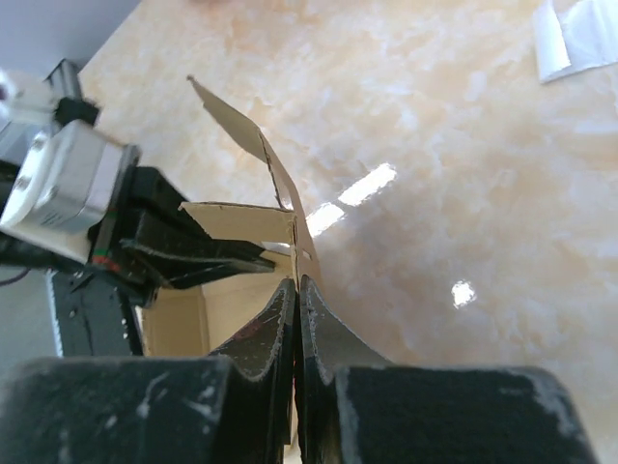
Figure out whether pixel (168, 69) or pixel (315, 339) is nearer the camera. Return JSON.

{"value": "pixel (315, 339)"}

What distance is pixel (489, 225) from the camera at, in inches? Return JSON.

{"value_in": 10.7}

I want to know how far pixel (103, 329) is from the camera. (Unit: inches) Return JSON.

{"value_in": 17.6}

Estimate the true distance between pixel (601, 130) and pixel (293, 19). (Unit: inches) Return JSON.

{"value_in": 12.1}

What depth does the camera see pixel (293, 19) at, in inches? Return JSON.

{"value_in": 15.9}

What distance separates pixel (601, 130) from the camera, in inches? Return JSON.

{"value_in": 9.8}

